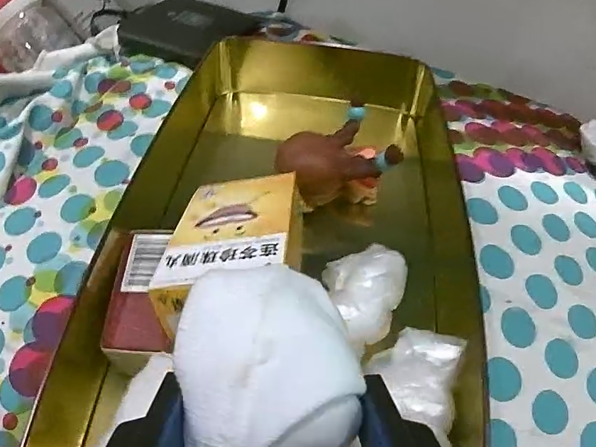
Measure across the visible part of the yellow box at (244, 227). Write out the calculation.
Real size ≈ 6.8 cm
Edges: (156, 267), (299, 203)
Size in the image = √((299 − 156)² + (267 − 203)²) = 157 px
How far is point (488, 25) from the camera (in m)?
0.325
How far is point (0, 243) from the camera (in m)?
0.239
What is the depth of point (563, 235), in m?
0.253
